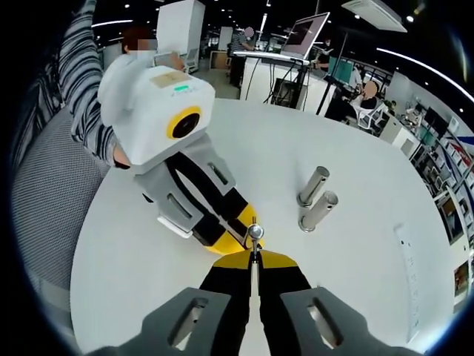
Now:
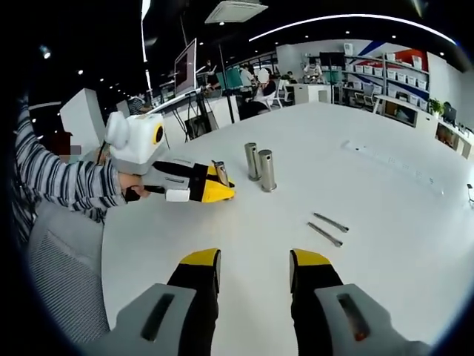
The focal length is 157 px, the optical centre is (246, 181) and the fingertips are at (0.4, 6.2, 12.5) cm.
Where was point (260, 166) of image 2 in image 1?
[316, 201]
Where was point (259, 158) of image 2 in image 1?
[321, 195]
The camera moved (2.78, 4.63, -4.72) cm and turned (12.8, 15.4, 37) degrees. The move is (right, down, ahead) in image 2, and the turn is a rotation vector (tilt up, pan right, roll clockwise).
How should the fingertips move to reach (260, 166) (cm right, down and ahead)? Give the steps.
In image 1: (316, 201)
Lens distortion: small
Corrected for the turn = (316, 201) rotated by (-12.8, -15.4, -37) degrees = (282, 201)
Shift in y = 201 - 166 = 35 px
Pixels from centre = 201 - 181 = 20 px
Depth = (focal length * move down - pixels from centre * move ahead) / shift = (157 * 4.63 - 20 * (-4.72)) / 35 = (726.91 - (-94.4)) / 35 = 821.31 / 35 = 23.5 cm
Right of the camera = (x - centre x) * depth / focal length = (260 - 246) * 23.5 / 157 = 2.1 cm
Down from the camera = (y - centre y) * depth / focal length = (166 - 181) * 23.5 / 157 = -2.2 cm
Offset = (right, down, depth) - fingertips = (2.1, -2.2, 23.5) - (0.4, 6.2, 12.5) = (1.7, -8.4, 11.0) cm
Between the fingers? no
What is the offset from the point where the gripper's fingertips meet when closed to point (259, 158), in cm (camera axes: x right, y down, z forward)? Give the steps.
In image 1: (321, 195)
Lens distortion: small
Corrected for the turn = (321, 195) rotated by (-12.8, -15.4, -37) degrees = (282, 194)
Shift in y = 194 - 158 = 36 px
Pixels from centre = 194 - 181 = 13 px
Depth = (focal length * move down - pixels from centre * move ahead) / shift = (157 * 4.63 - 13 * (-4.72)) / 36 = (726.91 - (-61.36)) / 36 = 788.27 / 36 = 21.9 cm
Right of the camera = (x - centre x) * depth / focal length = (259 - 246) * 21.9 / 157 = 1.8 cm
Down from the camera = (y - centre y) * depth / focal length = (158 - 181) * 21.9 / 157 = -3.2 cm
Offset = (right, down, depth) - fingertips = (1.8, -3.2, 21.9) - (0.4, 6.2, 12.5) = (1.4, -9.4, 9.4) cm
Between the fingers? no
